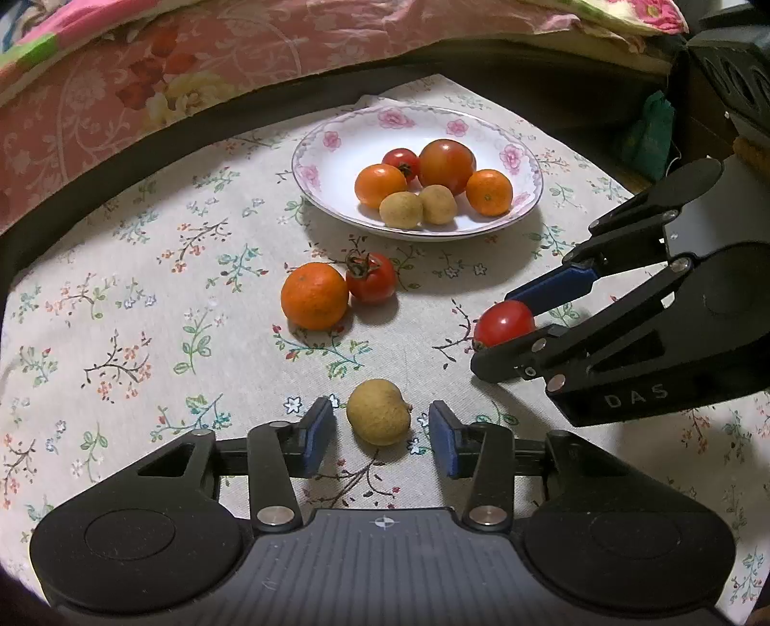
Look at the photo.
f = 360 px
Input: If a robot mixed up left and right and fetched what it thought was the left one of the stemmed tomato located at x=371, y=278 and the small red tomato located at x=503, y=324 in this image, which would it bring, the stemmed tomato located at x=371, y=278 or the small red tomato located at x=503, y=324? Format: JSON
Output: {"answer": "the small red tomato"}
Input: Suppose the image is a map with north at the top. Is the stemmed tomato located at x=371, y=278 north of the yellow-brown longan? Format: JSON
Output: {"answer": "yes"}
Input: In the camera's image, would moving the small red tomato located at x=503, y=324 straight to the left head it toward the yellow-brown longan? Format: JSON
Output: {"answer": "yes"}
